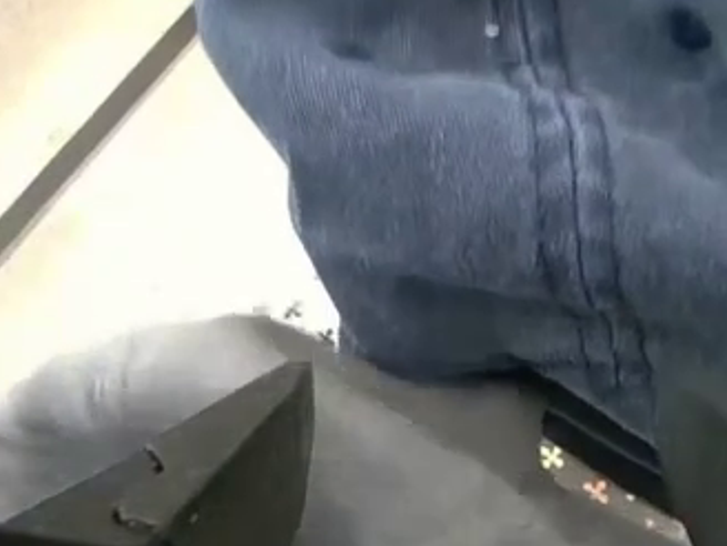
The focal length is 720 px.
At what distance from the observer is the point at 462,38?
0.489ft

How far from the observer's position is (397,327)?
0.497 feet

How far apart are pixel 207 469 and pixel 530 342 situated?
89mm

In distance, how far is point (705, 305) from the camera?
0.122 meters

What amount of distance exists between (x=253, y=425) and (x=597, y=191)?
7.2cm

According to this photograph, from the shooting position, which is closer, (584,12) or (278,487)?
(278,487)

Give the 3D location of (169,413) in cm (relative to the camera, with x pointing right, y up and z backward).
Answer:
(-3.8, -2.8, -14.7)

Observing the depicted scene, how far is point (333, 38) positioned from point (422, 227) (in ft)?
0.147

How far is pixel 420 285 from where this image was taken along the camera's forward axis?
144 mm

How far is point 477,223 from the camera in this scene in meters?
0.128

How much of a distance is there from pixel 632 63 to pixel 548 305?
0.170ft

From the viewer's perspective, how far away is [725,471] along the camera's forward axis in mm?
81

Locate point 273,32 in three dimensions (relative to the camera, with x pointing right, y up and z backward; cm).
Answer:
(-1.8, 4.9, -14.6)

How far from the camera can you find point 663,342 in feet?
0.444

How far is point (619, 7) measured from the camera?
14.0 centimetres

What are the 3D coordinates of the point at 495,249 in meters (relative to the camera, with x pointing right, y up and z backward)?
(0.024, 0.004, -0.128)

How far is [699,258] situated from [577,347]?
1.30 inches

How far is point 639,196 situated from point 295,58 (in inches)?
2.80

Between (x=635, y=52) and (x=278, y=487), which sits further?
(x=635, y=52)

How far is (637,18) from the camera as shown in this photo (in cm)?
13.9
